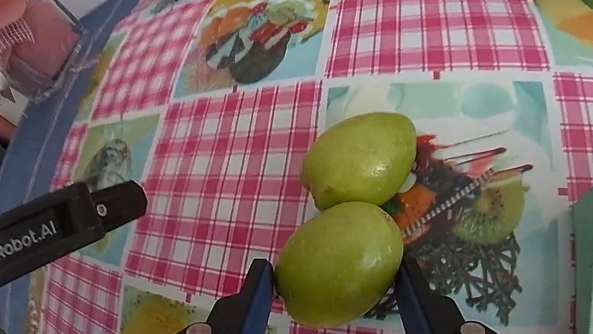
Prompt: What's the actual width across the green fruit near (x=337, y=265)? Use millimeters. No need to be exact.
Response: 45 mm

